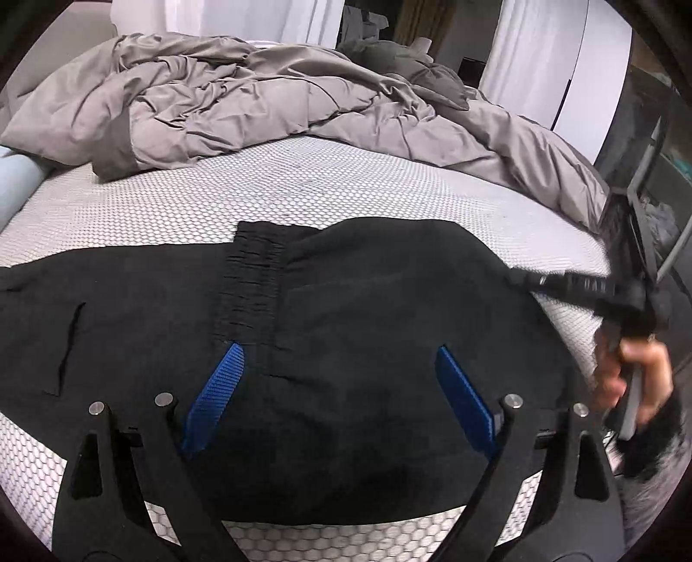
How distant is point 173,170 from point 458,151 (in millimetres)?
695

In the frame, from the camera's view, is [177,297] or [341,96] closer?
[177,297]

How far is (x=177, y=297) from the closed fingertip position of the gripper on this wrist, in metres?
0.15

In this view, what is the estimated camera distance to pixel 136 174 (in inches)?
14.83

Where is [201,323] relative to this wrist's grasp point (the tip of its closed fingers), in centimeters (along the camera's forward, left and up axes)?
(4.8, 10.4, -0.2)

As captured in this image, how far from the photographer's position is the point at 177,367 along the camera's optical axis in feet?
0.49

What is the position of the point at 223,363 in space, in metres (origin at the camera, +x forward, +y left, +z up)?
(0.090, 0.044, -0.034)

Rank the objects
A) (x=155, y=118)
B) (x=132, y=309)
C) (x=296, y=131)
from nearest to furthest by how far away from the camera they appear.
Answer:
(x=132, y=309)
(x=155, y=118)
(x=296, y=131)

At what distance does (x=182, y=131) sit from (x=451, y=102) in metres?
0.73

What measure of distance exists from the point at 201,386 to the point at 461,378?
3.60 inches

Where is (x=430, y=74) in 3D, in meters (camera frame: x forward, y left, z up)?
(0.646, -0.295, 0.649)

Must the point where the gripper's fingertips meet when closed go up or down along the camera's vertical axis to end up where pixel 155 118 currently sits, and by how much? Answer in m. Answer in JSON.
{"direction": "up", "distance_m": 0.345}

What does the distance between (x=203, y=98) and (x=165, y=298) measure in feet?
1.72

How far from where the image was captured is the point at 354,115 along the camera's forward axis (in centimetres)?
56.2

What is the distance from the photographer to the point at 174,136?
0.39 m

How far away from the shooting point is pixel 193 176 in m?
0.40

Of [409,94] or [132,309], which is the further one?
[409,94]

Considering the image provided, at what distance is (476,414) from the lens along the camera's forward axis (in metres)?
0.07

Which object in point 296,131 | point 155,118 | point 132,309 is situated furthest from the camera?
point 296,131

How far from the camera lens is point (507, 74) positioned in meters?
1.61

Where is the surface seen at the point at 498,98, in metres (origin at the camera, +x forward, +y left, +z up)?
(1.818, -1.542, 1.707)

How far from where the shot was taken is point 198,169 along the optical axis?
0.42 meters

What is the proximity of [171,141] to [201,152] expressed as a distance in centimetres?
6.9

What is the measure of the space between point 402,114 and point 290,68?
0.33m

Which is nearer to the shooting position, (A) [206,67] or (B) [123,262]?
(B) [123,262]

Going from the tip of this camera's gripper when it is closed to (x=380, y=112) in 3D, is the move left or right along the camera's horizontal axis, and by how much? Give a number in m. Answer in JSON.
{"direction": "right", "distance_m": 0.102}

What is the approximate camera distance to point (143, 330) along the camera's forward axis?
0.16 m
